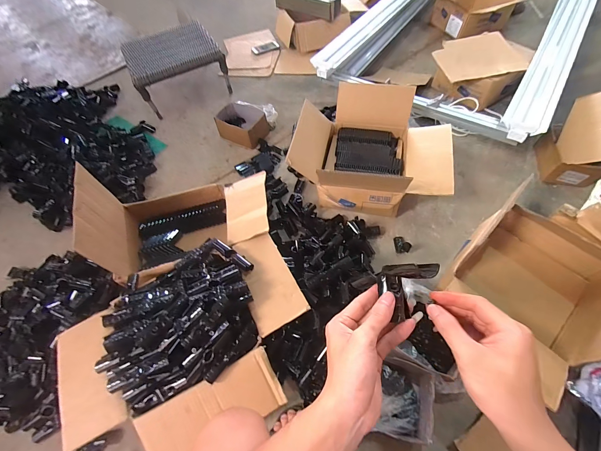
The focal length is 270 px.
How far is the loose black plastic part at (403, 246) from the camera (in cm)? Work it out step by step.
Opposite edges: (394, 245), (412, 245)
True size ≈ 5.8 cm
Size in pixels = 412 - 394 = 18 px
Depth = focal length · true size / size in pixels = 270 · 5.8 / 18 = 87.0 cm
